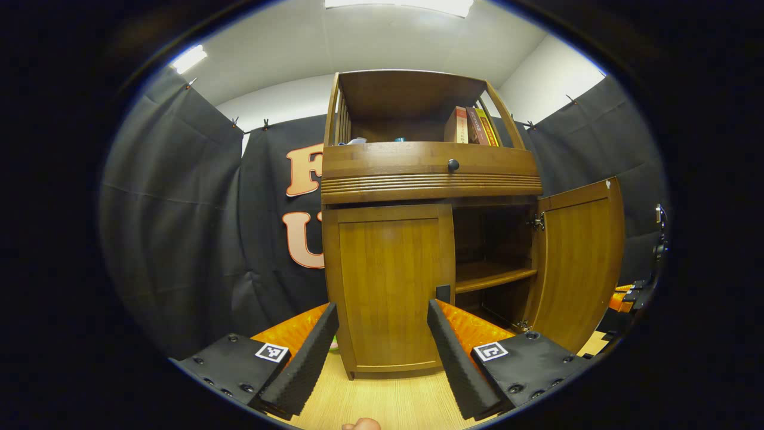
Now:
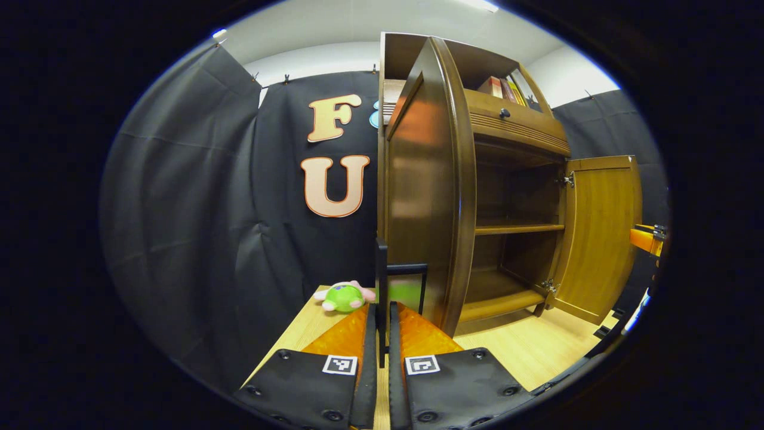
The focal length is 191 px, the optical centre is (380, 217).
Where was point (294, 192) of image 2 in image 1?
[279, 243]
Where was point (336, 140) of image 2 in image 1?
[312, 193]
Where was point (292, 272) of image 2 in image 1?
[283, 312]
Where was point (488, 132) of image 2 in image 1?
[431, 195]
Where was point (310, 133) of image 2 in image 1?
[288, 187]
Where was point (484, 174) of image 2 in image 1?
[455, 218]
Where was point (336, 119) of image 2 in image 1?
[312, 171]
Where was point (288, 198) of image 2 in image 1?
[275, 249]
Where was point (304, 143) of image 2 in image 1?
[284, 196]
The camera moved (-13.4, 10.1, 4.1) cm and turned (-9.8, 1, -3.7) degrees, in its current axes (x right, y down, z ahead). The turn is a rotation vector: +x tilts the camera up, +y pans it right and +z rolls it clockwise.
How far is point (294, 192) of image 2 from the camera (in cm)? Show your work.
In image 1: (279, 243)
Lens distortion: too large to triangulate
Depth ≈ 86.1 cm
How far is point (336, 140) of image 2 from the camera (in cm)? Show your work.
In image 1: (312, 193)
Lens distortion: too large to triangulate
Depth ≈ 83.3 cm
